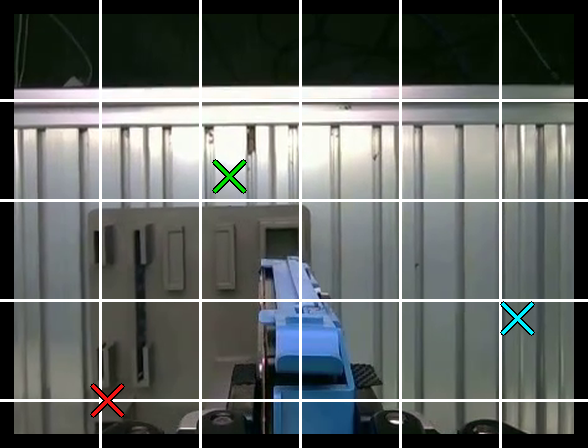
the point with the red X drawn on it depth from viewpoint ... 46.0cm
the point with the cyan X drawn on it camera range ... 49.3cm
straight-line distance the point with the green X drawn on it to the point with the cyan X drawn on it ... 31.1cm
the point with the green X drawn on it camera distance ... 46.5cm
